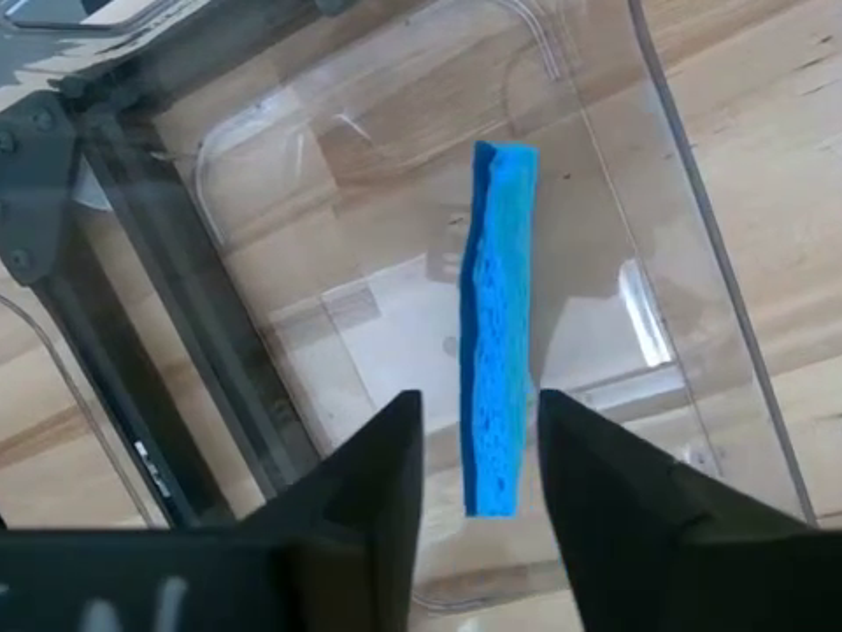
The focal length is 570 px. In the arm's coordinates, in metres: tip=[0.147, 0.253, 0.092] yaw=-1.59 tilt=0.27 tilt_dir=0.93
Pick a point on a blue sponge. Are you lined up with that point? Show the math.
Blue sponge: at (495, 257)
Where the gripper would land: (506, 364)
Error right in the image ≈ -0.004 m
Error up in the image ≈ 0.028 m
Image right, in the arm's axes = (cos(yaw), sin(yaw)) = (cos(-1.59), sin(-1.59)) = (-0.019, -1.000)
Image up, in the arm's axes = (-sin(yaw), cos(yaw)) = (1.000, -0.019)
Move = error right · image right + error up · image up = -0.004 · (-0.019, -1.000) + 0.028 · (1.000, -0.019) = (0.028, 0.003) m
Target = tip + move = (0.147, 0.253) + (0.028, 0.003) = (0.175, 0.256) m
Distance to move = √(0.028² + 0.003²) = 0.028 m
Lined up (within 0.02 m)? 0.028 ≥ 0.02, so no
